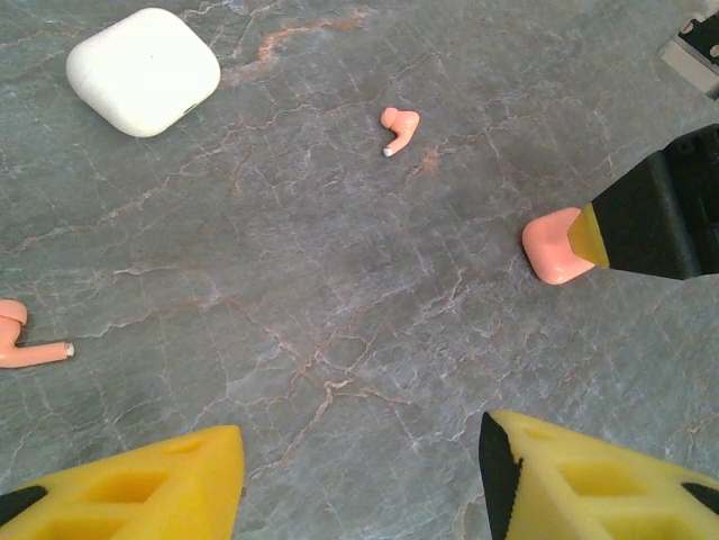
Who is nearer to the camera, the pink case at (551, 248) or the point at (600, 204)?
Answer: Should be the point at (600, 204).
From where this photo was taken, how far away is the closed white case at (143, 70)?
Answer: Its depth is about 7.3 inches.
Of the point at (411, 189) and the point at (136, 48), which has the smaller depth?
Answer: The point at (136, 48) is closer.
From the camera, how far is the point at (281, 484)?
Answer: The point at (281, 484) sits about 7.3 inches away.
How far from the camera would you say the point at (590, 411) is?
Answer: Maybe 11.0 inches.
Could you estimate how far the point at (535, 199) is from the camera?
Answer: I'd say 12.3 inches.
